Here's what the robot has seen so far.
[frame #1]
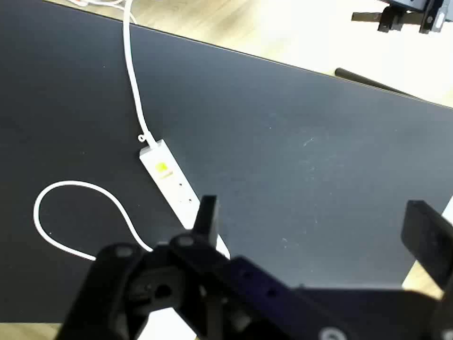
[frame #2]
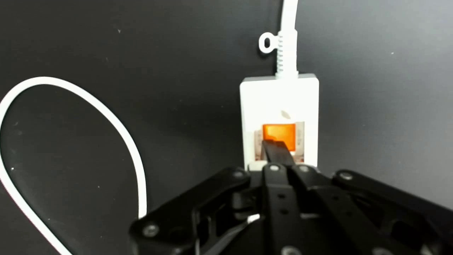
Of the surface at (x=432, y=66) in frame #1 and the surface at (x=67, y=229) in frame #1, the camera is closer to the surface at (x=67, y=229) in frame #1.
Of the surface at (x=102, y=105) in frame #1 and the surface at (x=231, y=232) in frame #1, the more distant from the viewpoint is the surface at (x=231, y=232) in frame #1.
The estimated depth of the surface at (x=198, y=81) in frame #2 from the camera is 21.4 cm.
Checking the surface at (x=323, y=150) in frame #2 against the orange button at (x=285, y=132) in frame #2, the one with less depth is the orange button at (x=285, y=132) in frame #2.
